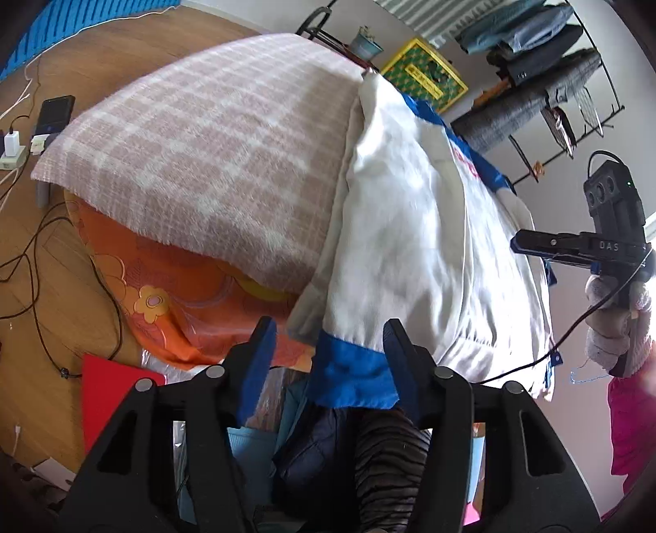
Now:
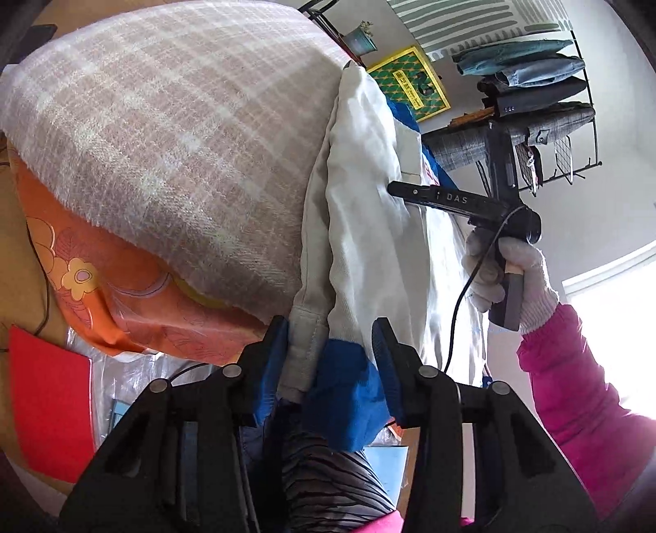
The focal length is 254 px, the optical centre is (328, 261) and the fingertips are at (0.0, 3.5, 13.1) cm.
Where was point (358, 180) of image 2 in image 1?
[381, 174]
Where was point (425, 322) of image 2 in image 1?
[472, 297]
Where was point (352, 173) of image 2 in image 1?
[376, 172]
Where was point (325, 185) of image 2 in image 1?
[351, 186]
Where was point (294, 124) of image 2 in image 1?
[316, 139]
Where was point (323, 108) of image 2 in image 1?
[339, 119]
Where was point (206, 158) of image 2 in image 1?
[247, 179]
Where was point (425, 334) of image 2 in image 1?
[474, 307]
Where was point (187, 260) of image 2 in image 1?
[246, 258]
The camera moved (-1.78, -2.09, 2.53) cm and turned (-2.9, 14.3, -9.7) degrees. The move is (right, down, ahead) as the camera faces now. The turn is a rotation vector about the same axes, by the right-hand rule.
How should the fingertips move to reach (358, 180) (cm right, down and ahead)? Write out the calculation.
Match in image 1: (381, 174)
Lens distortion: too large to triangulate
Depth by eye ≈ 21.5 cm
Right of the camera ≈ 2.6 cm
Down from the camera ≈ -7.1 cm
Offset = (right, down, depth) - fingertips = (2.6, -7.1, 21.5) - (0.0, 3.5, 13.1) = (2.6, -10.6, 8.4) cm
Would the fingertips close on that exact spot? no
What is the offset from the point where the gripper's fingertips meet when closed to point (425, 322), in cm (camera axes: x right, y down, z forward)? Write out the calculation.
Match in image 1: (472, 297)
Lens distortion: too large to triangulate
Depth by eye ≈ 23.1 cm
Right of the camera ≈ 9.5 cm
Down from the camera ≈ 6.0 cm
Offset = (right, down, depth) - fingertips = (9.5, 6.0, 23.1) - (0.0, 3.5, 13.1) = (9.5, 2.5, 10.0) cm
Would the fingertips close on that exact spot? no
